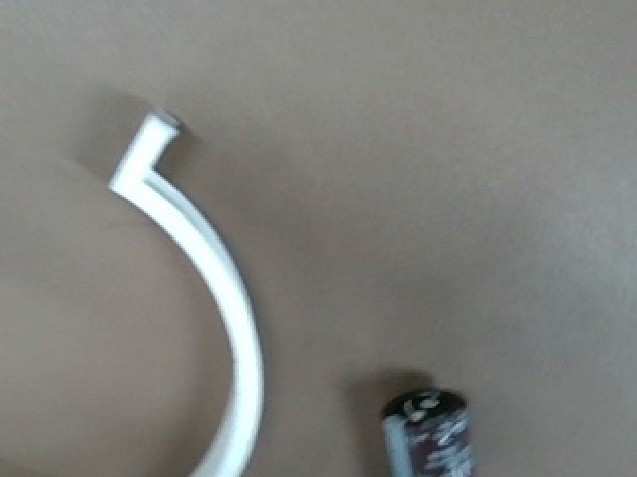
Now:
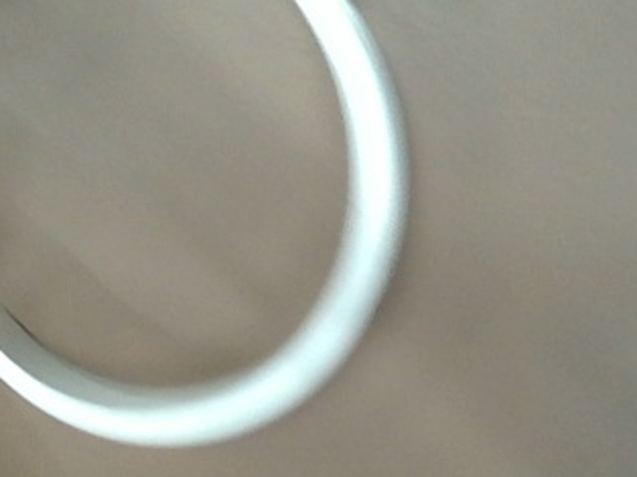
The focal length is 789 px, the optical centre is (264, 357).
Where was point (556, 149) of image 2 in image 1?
[367, 256]
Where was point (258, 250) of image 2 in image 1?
[145, 394]
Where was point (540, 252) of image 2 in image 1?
[375, 335]
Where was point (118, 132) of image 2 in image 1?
out of view
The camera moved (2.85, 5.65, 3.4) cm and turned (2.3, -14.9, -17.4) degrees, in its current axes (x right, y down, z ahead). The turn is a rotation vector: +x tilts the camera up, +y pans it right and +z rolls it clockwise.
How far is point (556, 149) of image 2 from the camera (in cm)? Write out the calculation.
In image 1: (367, 256)
Lens distortion: small
With the camera's turn undone = (367, 256) rotated by (-2.3, 14.9, 17.4) degrees = (608, 352)
Shift in y = 352 − 149 = 203 px
Pixels from centre = 352 − 357 = -5 px
Depth = (focal length × move down − pixels from centre × move ahead) ÷ shift = (789 × 5.65 − (-5) × 3.4) ÷ 203 = (4457.85 − (-17)) ÷ 203 = 4474.85 ÷ 203 = 22.0 cm
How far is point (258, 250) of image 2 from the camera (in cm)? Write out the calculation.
In image 1: (145, 394)
Lens distortion: small
With the camera's turn undone = (145, 394) rotated by (-2.3, 14.9, 17.4) degrees = (338, 419)
Shift in y = 419 − 250 = 169 px
Pixels from centre = 419 − 357 = 62 px
Depth = (focal length × move down − pixels from centre × move ahead) ÷ shift = (789 × 5.65 − 62 × 3.4) ÷ 169 = (4457.85 − 210.8) ÷ 169 = 4247.05 ÷ 169 = 25.1 cm
